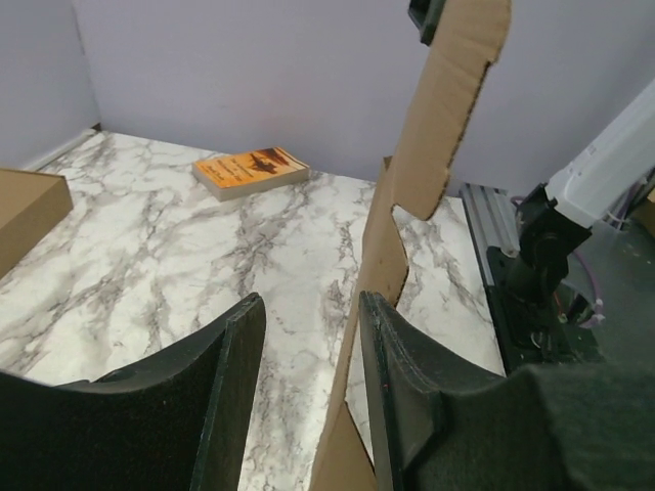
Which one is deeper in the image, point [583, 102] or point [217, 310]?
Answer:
Point [583, 102], it's more distant.
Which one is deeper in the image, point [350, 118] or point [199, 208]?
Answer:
Point [350, 118], it's more distant.
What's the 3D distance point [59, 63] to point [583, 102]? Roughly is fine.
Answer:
Around 902 mm, point to point.
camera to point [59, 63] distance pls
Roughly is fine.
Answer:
The camera is 681 mm from point [59, 63].
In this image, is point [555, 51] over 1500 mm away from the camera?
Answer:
Nope
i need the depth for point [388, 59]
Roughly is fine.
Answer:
Somewhere near 680 mm.
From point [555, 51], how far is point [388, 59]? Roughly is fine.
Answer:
Approximately 267 mm.
